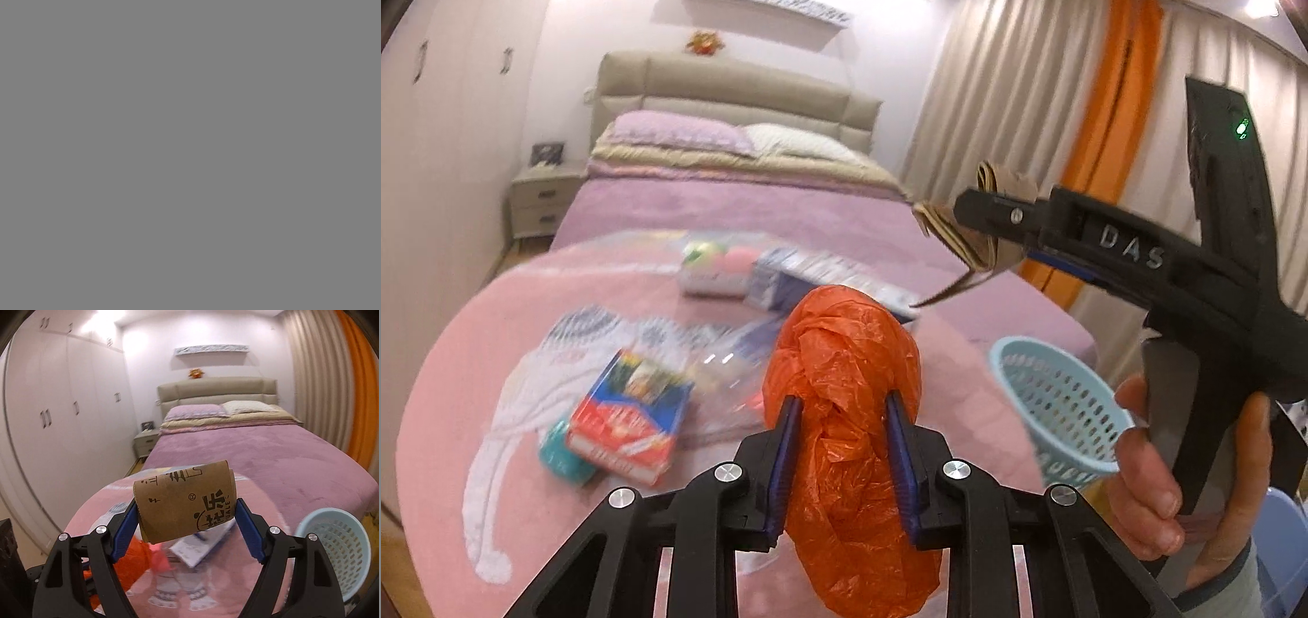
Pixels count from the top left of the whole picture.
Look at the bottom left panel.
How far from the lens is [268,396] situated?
6.224 ft

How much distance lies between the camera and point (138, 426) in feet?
7.986

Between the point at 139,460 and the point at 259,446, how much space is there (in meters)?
1.922

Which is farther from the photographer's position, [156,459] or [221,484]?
[156,459]

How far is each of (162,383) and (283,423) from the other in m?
1.881

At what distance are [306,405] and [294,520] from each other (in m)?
2.249

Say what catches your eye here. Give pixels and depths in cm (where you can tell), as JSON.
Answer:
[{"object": "light blue perforated basket", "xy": [341, 549]}, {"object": "white box", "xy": [201, 543], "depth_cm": 21.3}]

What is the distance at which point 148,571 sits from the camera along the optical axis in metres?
0.207

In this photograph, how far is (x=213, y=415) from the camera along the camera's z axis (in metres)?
1.585

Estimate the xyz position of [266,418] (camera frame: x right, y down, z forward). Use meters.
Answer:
(0.906, -0.533, 1.501)

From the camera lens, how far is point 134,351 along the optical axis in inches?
70.37

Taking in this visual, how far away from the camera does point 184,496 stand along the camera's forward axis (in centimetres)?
10.4

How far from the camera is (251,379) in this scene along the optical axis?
184.3cm

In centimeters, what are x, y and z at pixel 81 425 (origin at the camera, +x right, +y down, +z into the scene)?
(-102.7, -36.3, 107.1)

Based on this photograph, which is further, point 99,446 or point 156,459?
point 99,446

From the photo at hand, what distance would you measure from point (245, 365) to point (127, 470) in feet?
8.085

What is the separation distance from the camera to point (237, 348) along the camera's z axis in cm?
165.4

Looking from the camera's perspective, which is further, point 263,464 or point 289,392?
point 289,392
